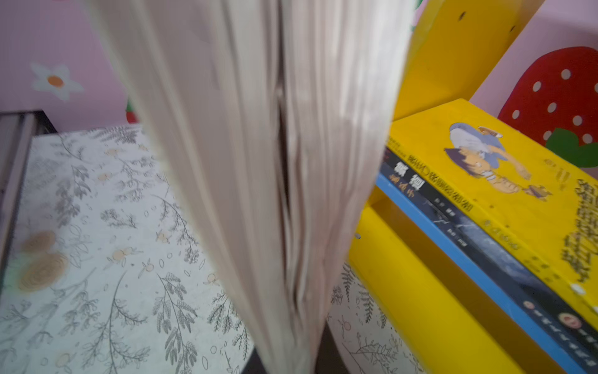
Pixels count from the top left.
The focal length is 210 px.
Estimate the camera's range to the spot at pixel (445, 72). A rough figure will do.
207 millimeters

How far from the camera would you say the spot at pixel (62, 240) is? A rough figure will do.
251 millimeters

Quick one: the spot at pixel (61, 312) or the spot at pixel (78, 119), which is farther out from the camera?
the spot at pixel (78, 119)

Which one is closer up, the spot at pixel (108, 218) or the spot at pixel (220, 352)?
the spot at pixel (220, 352)

